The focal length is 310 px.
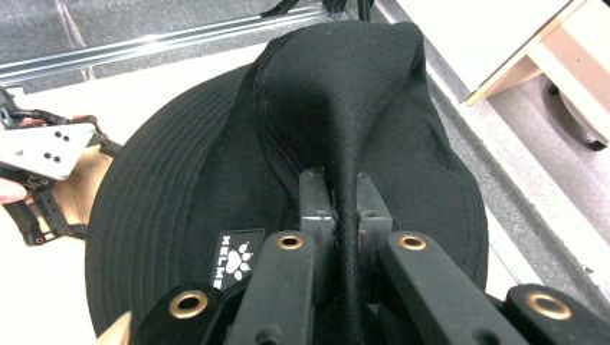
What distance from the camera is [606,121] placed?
1084 mm

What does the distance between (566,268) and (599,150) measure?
0.71 m

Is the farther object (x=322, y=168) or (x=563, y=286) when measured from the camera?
(x=563, y=286)

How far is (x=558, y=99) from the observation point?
5.238ft

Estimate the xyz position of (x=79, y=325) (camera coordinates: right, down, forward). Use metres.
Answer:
(-0.231, 0.158, 0.320)

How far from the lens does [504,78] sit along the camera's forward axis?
1.34 meters

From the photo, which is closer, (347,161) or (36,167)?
(347,161)

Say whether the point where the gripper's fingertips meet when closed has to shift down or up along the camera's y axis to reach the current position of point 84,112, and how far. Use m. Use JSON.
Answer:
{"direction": "up", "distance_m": 0.087}

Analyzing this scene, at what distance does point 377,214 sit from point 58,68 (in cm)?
141.4

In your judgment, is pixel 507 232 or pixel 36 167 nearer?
pixel 36 167

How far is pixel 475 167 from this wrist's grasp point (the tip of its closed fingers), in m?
1.41

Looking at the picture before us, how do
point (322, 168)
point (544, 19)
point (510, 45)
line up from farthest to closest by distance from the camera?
point (510, 45), point (544, 19), point (322, 168)

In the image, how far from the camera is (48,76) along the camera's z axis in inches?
43.72

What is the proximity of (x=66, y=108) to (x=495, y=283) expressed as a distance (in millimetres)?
639

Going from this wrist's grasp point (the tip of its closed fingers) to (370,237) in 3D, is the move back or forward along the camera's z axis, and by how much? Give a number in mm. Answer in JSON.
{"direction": "back", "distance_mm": 33}

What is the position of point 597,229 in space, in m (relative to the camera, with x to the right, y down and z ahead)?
(1.243, 0.243, 1.318)

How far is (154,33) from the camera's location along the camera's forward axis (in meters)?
1.29

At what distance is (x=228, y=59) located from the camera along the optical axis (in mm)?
510

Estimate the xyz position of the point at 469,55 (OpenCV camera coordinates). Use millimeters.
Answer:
(720, -510, 1353)

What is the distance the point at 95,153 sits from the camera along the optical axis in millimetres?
397

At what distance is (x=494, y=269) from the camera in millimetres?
446

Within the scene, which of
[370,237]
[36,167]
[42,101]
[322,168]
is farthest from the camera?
[42,101]

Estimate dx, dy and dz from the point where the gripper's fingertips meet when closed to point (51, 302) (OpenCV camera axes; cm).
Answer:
(-27.2, 12.9, 21.0)

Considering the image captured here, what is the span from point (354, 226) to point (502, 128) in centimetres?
166.9

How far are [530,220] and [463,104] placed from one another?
1.906 feet

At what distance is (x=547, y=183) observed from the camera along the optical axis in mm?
1368

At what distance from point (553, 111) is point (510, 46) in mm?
627
